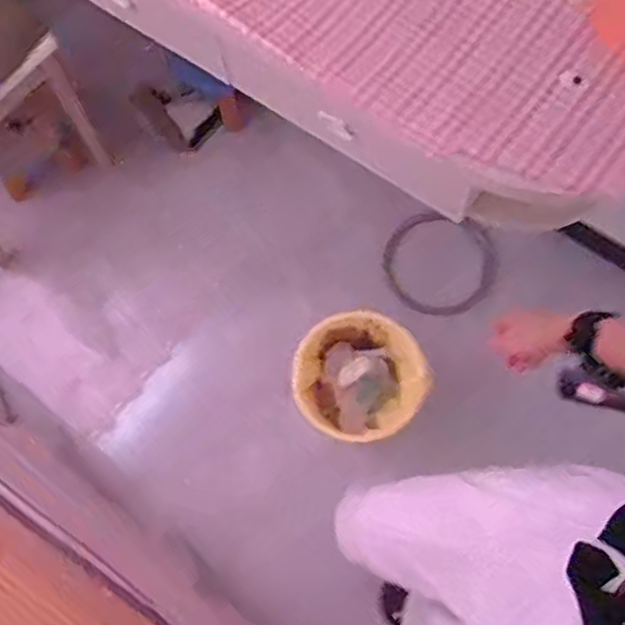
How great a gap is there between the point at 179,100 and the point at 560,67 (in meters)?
1.074

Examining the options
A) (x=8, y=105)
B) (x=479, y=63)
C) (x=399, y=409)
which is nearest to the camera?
(x=479, y=63)

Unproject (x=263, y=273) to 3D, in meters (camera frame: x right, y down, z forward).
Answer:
(-0.138, -0.110, 1.909)

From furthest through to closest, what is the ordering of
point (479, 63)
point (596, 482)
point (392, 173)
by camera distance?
1. point (392, 173)
2. point (479, 63)
3. point (596, 482)

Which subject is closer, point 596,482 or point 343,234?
point 596,482

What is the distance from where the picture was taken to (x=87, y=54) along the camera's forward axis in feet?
5.277

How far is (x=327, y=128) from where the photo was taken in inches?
39.38

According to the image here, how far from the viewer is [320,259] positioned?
190.3 cm

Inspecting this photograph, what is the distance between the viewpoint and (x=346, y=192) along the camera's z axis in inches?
71.36

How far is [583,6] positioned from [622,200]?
21.95 inches

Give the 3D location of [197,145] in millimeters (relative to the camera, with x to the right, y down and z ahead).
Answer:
(-300, -436, 1752)

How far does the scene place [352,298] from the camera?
76.27 inches

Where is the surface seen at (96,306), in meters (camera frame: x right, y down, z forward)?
(-0.616, -0.016, 1.912)

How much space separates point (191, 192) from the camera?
1.818m

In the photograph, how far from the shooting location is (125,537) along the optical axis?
117.6cm

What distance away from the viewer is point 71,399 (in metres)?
2.052

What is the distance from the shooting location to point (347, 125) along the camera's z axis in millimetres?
965

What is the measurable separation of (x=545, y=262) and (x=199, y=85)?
37.70 inches

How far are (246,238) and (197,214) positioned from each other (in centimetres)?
14.9

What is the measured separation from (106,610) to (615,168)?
1.192m

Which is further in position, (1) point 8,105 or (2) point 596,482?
(1) point 8,105

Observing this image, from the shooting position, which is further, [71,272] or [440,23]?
[71,272]

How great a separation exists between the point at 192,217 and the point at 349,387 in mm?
751
